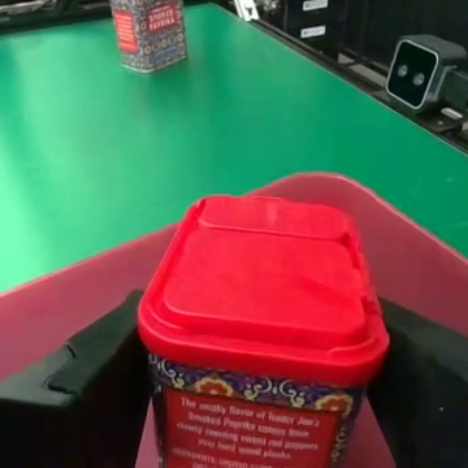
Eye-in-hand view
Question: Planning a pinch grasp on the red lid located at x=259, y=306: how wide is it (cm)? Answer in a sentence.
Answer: To fit around the red lid located at x=259, y=306, the fingers should spread 4.2 cm.

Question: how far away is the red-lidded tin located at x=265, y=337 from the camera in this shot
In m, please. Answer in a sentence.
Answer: The red-lidded tin located at x=265, y=337 is at a depth of 0.071 m.

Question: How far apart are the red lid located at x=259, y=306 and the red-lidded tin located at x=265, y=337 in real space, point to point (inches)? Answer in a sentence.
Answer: A straight line from the red lid located at x=259, y=306 to the red-lidded tin located at x=265, y=337 would be 0.2 in long.

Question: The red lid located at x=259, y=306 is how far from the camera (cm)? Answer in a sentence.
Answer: Relative to the camera, the red lid located at x=259, y=306 sits at a depth of 7.3 cm.

